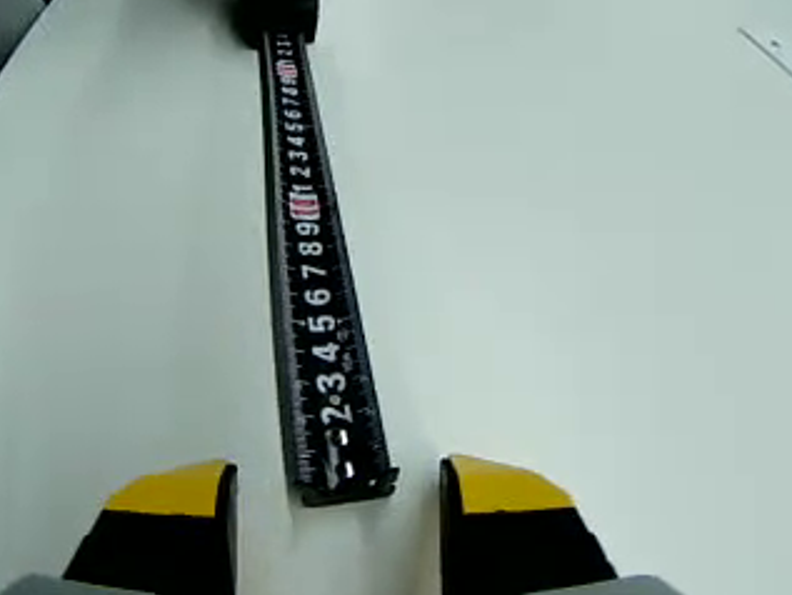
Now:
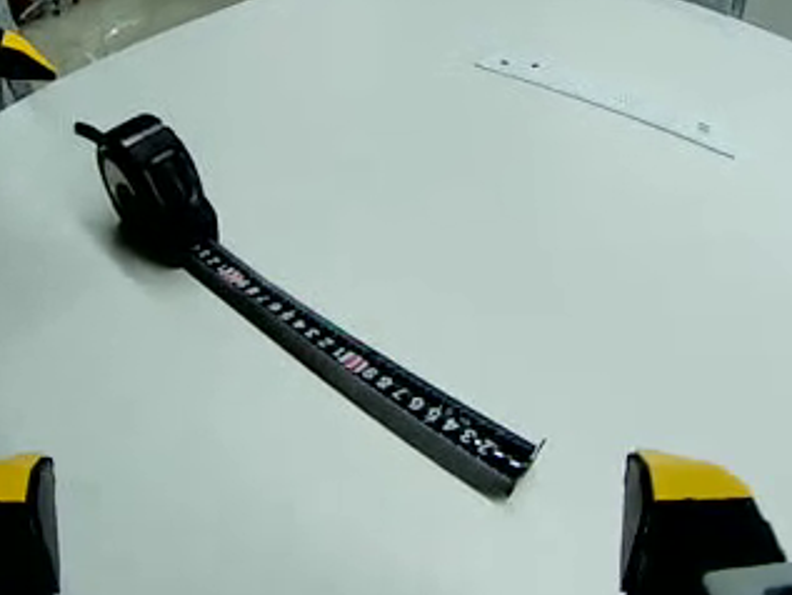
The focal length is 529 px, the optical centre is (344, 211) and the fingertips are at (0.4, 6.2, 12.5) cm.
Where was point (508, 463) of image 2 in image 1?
[343, 464]
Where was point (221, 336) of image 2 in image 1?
[232, 125]
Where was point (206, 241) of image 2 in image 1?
[296, 33]
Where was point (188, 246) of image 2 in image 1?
[275, 29]
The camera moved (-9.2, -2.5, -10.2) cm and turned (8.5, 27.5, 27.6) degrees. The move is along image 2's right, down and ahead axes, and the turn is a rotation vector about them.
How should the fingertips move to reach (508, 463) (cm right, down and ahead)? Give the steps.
Match in image 1: (343, 464)
Lens distortion: large, but it mostly cancels out here
With the camera's turn undone = (343, 464) rotated by (-8.5, -27.5, -27.6) degrees = (234, 619)
Shift in x = 234 - 508 = -274 px
Pixels from centre = 234 - 344 = -110 px
Depth = (focal length × move right - pixels from centre × move ahead) / shift = (529 × (-9.2) - (-110) × (-10.2)) / (-274) = (-4866.8 - 1122) / (-274) = -5988.8 / (-274) = 21.9 cm
Right of the camera ≈ 7.7 cm
Down from the camera ≈ 11.8 cm
From the fingertips = (right, down, depth) - fingertips = (7.7, 11.8, 21.9) - (0.4, 6.2, 12.5) = (7.3, 5.6, 9.4) cm
If I closed now, would that point be between the fingertips? no
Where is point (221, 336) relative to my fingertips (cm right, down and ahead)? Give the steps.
Match in image 1: (232, 125)
Lens distortion: small
With the camera's turn undone = (232, 125) rotated by (-8.5, -27.5, -27.6) degrees = (-96, 341)
Shift in x = -96 - 221 = -317 px
Pixels from centre = -96 - 344 = -440 px
Depth = (focal length × move right - pixels from centre × move ahead) / shift = (529 × (-9.2) - (-440) × (-10.2)) / (-317) = (-4866.8 - 4488) / (-317) = -9354.8 / (-317) = 29.5 cm
Right of the camera ≈ -7.2 cm
Down from the camera ≈ 7.2 cm
From the fingertips = (right, down, depth) - fingertips = (-7.2, 7.2, 29.5) - (0.4, 6.2, 12.5) = (-7.6, 1.0, 17.0) cm
If I closed now, would that point be between the fingertips? no
